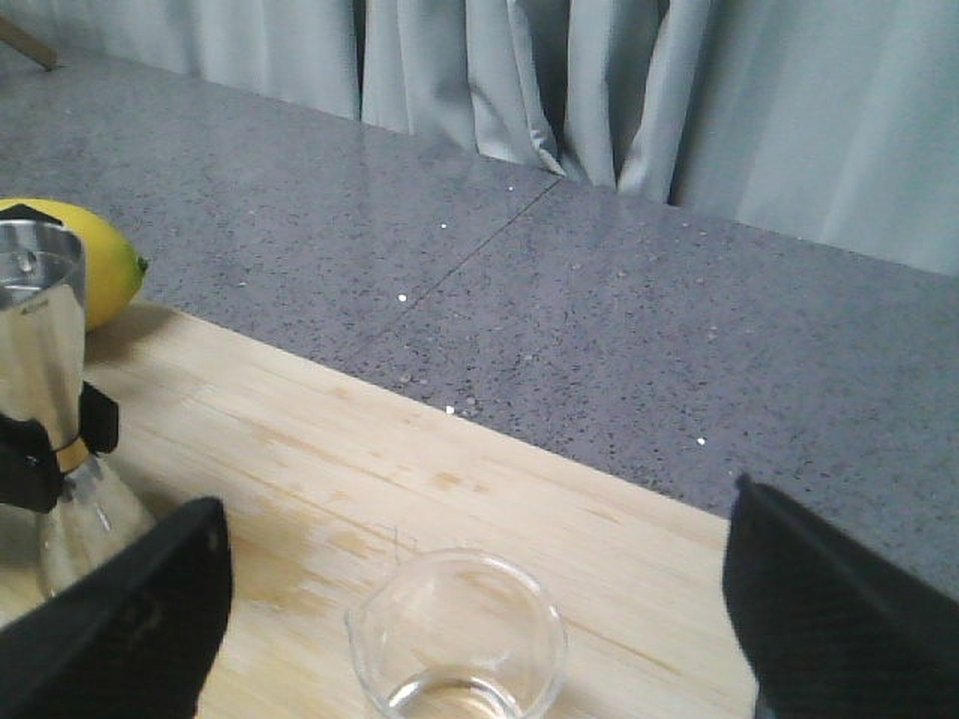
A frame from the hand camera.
(1) What's the distance from the claw tips to the lemon in inches? Just the number.
Solution: 10.7
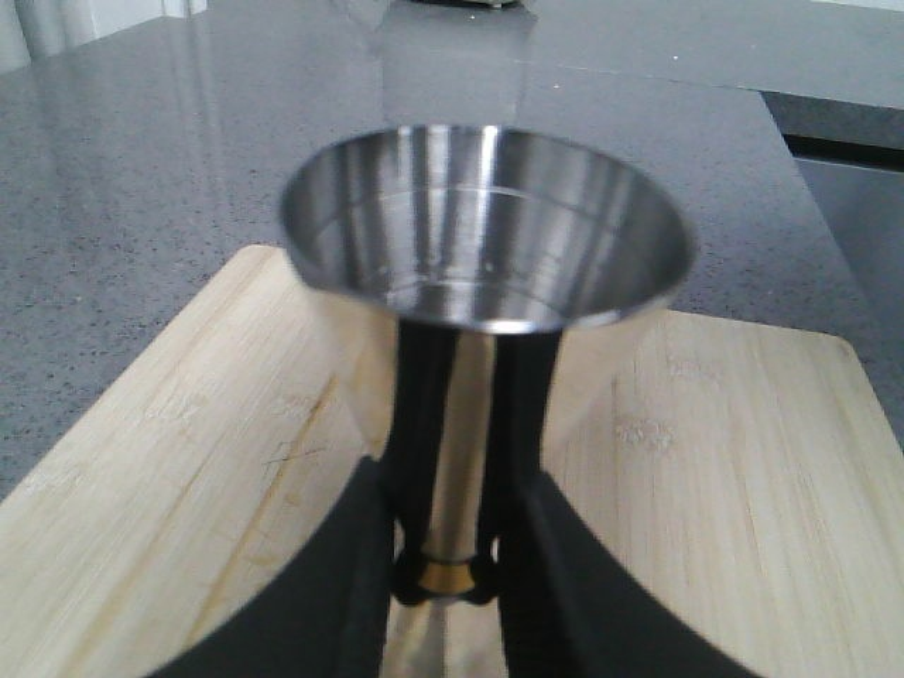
(2) What's the distance from the claw tips to the jigger located at (485, 267) in inches? Just the number.
Solution: 1.6
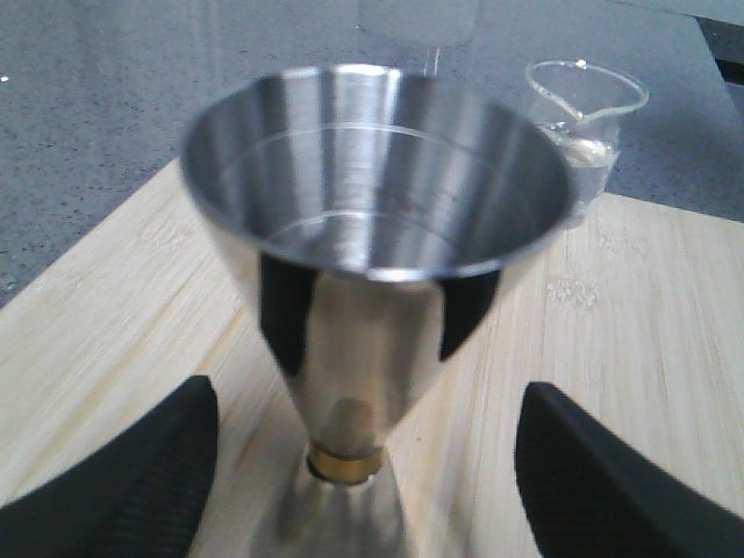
(3) What's the distance from the claw tips to the jigger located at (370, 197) in inches? Just the number.
Solution: 1.9
